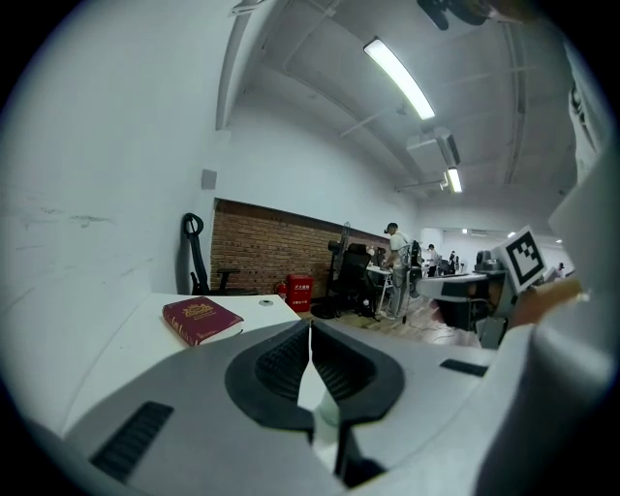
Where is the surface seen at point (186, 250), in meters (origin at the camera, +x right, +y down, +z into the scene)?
(-1.083, 0.023, 1.066)

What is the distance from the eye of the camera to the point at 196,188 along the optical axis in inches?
43.52

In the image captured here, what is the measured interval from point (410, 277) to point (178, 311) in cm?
249.2

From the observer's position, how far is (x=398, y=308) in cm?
214.0

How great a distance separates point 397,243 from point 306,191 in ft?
5.303

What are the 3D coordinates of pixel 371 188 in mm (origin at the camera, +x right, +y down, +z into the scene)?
(1337, -1296, 2928)

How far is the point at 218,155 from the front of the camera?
1244 millimetres

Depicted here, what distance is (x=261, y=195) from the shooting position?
68.54 inches

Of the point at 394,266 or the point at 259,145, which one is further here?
the point at 394,266

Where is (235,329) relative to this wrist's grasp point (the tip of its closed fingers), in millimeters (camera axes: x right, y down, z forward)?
(-223, 185, 258)

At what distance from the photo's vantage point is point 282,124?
1.728 meters

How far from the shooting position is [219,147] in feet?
4.043

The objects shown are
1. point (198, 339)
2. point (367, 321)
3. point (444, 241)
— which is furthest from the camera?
point (444, 241)

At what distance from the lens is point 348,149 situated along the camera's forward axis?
2.447 meters

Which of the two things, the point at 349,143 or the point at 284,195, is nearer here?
the point at 284,195

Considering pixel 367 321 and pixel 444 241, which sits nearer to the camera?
pixel 367 321

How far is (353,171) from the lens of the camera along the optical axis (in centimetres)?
257.2

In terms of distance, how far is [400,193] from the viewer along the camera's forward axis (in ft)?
12.166

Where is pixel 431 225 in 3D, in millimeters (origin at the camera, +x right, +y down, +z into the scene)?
(4194, -783, 4192)

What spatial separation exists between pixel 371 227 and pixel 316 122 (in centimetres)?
231.0

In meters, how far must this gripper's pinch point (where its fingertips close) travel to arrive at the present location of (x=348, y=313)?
2.497

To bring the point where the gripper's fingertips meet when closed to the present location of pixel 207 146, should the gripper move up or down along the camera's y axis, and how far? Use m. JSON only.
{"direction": "up", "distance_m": 1.055}

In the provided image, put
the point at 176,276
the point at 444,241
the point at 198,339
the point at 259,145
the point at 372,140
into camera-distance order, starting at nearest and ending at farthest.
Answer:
the point at 198,339 < the point at 176,276 < the point at 259,145 < the point at 372,140 < the point at 444,241

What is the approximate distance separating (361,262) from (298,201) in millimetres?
1503

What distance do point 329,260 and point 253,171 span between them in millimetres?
1887

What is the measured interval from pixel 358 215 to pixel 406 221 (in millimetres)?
2422

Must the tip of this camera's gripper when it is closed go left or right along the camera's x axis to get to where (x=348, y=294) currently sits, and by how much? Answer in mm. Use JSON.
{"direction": "right", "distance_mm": 564}
